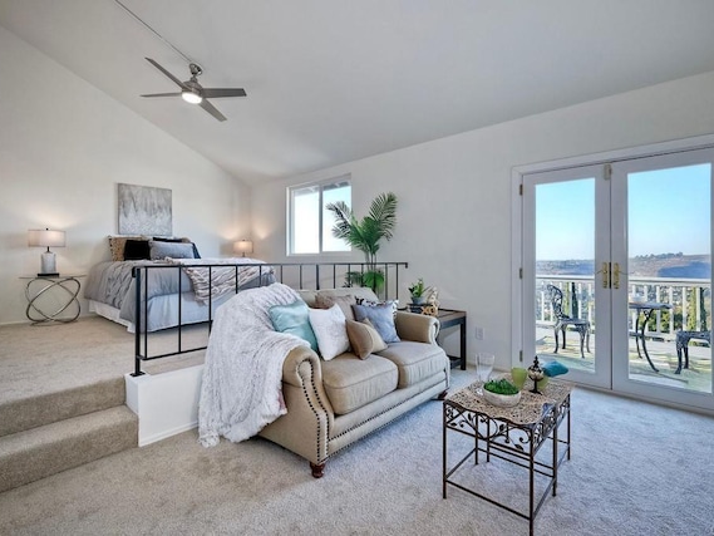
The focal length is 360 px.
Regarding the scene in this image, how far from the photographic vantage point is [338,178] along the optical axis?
5.25 m

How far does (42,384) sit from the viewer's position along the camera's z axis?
2.30m

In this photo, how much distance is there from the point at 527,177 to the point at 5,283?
6119 millimetres

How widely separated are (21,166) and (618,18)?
6230 millimetres

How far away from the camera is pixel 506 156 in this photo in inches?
142

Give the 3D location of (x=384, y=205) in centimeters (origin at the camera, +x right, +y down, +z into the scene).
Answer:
(35, -79, 456)

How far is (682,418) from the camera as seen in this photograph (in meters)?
2.66

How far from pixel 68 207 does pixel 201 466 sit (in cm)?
453

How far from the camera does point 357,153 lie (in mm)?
4789

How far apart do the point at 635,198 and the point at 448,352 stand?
2.26 metres

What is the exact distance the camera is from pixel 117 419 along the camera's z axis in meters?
2.23

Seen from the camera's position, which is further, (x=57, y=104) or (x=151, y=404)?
(x=57, y=104)

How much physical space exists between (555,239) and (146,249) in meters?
5.11

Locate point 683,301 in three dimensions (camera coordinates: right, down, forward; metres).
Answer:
(2.53, 0.26, 2.83)

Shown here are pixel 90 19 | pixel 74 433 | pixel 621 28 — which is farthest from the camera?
pixel 90 19

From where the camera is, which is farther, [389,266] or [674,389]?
[389,266]

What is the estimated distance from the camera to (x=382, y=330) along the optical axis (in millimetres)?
2811

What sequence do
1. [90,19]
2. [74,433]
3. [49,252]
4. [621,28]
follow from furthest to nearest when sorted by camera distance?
1. [49,252]
2. [90,19]
3. [621,28]
4. [74,433]

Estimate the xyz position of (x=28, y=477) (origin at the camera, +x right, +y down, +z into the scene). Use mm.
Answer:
(-1730, 1103, 1883)

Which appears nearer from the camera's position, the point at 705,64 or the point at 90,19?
the point at 705,64

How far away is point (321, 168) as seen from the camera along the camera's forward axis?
5.42 meters

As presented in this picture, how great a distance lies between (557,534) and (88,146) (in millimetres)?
6349

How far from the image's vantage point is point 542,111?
132 inches
